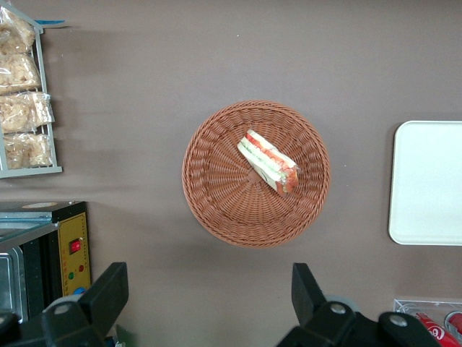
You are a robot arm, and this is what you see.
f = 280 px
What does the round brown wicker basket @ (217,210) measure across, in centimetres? 29.0
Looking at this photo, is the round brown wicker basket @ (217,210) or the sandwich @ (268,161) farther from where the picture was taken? round brown wicker basket
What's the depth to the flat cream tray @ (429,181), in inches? 23.3
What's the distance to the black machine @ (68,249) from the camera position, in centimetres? 54.9
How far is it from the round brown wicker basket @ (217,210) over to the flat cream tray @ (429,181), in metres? 0.456
